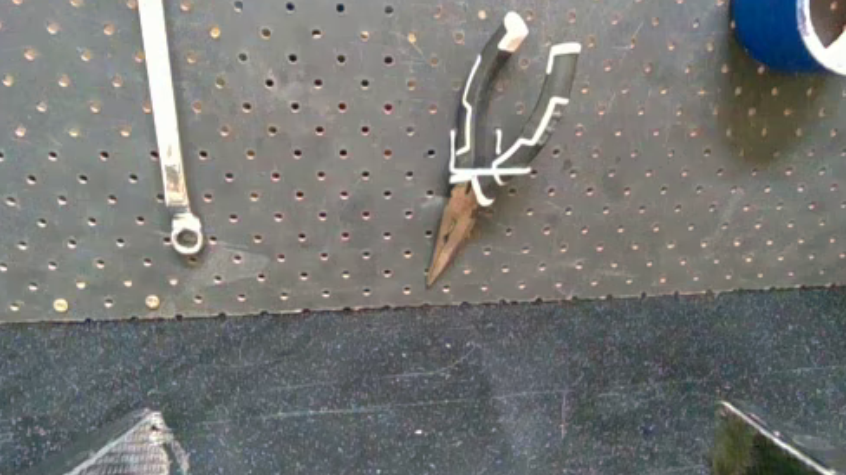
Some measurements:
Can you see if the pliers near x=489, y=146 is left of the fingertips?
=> nope
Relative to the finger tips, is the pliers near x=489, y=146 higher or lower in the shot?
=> higher
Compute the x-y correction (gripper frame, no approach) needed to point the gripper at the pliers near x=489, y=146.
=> 22 millimeters to the right; 30 millimeters down
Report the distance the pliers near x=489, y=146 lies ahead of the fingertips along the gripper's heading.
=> 258 millimeters
